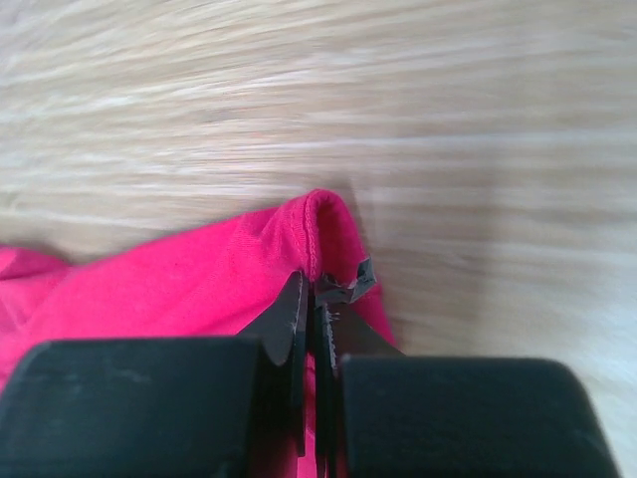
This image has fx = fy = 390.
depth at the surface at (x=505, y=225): 12.5 cm
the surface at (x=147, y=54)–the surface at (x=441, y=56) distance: 14.1 cm
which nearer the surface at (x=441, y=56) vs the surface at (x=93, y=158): The surface at (x=441, y=56)
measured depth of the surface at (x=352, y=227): 14.5 cm
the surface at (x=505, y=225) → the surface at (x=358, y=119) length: 6.3 cm
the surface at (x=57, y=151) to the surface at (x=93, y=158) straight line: 3.4 cm
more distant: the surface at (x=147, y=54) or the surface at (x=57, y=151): The surface at (x=57, y=151)
